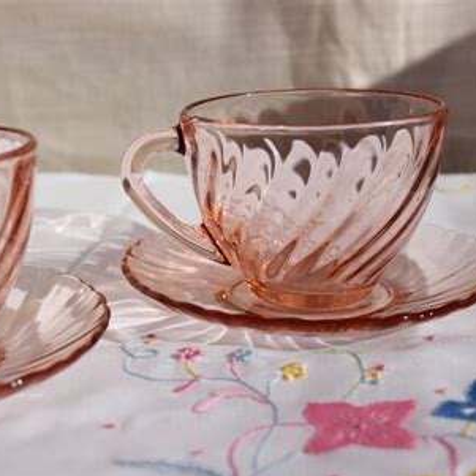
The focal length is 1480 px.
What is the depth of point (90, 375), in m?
0.44
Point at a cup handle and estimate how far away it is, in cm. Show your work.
Pixel: (152, 203)
Edges: (135, 139), (215, 261)
Size in pixels = sqrt((215 - 135)^2 + (261 - 139)^2) = 146 px
Actual size ≈ 5.0 cm
Depth = focal length * actual size / size in pixels = 1480 * 5.0 / 146 = 50.7 cm
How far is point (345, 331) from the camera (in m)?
0.45
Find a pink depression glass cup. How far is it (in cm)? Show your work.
Pixel: (302, 188)
Edges: (125, 188), (432, 185)
Size in pixels = sqrt((432 - 125)^2 + (188 - 185)^2) = 307 px
Actual size ≈ 10.1 cm
Depth = focal length * actual size / size in pixels = 1480 * 10.1 / 307 = 48.7 cm
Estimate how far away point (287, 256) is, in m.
0.49
